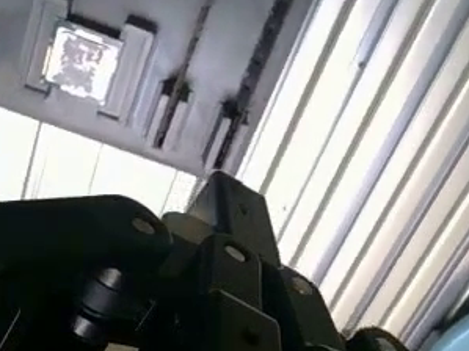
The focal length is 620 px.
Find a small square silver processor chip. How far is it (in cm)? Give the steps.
Location: (80, 63)
Edges: (49, 51), (115, 73)
Span in the image = √((115 − 49)² + (73 − 51)²) = 70 px
True span ≈ 3.7 cm
Depth = focal length × true span ÷ span in the image = 620 × 3.7 ÷ 70 = 32.8 cm
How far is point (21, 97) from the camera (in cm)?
35.5
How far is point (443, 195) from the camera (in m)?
0.389
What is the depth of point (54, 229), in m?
0.094
